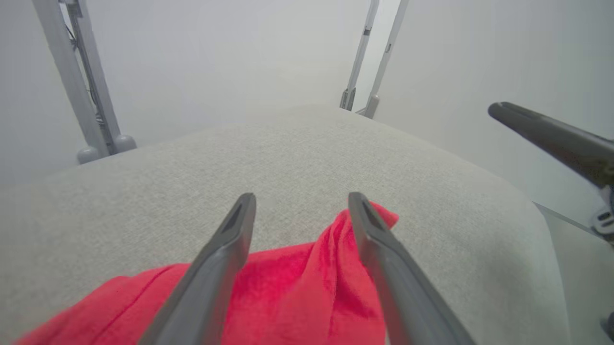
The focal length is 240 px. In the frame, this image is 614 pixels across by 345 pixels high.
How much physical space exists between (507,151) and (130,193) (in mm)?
1011

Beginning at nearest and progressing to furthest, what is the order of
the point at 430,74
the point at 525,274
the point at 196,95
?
the point at 525,274 < the point at 196,95 < the point at 430,74

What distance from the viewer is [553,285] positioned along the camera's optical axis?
0.222 m

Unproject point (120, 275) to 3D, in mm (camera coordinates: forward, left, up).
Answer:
(149, 123, -62)

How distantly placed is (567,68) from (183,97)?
1.033m

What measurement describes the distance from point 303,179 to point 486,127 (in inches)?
32.95

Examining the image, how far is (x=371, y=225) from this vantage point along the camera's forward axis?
3.31 inches

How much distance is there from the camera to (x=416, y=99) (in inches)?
37.49

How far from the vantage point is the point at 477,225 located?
10.50 inches

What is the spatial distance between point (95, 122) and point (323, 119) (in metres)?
0.460

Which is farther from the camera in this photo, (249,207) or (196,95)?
(196,95)

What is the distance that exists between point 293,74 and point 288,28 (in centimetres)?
14.5

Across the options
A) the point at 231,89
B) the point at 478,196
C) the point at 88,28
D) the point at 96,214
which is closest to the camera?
the point at 96,214

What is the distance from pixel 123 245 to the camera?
0.167 metres

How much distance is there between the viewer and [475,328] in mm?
170

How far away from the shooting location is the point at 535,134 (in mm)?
148

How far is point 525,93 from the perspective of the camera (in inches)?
27.59

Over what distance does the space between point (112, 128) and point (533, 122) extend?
0.669 meters

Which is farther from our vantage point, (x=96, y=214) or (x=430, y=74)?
(x=430, y=74)

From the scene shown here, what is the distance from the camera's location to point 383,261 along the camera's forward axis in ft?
0.234

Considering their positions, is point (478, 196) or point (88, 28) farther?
point (88, 28)

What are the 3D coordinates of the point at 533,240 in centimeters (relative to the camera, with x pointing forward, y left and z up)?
(26.8, -26.5, -7.0)

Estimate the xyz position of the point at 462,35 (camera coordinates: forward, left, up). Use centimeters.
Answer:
(77.5, -51.8, 49.5)
